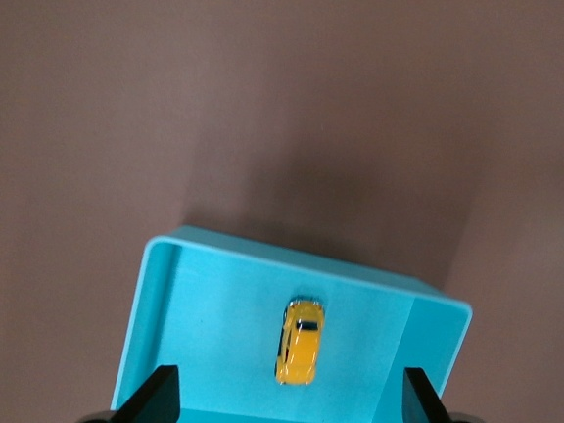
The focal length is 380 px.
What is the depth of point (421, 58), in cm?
42.4
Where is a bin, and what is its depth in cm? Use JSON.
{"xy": [211, 319], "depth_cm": 43.9}
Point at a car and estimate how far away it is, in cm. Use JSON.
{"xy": [299, 342], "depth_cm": 42.6}
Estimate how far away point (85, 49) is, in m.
0.360
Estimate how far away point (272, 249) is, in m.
0.407
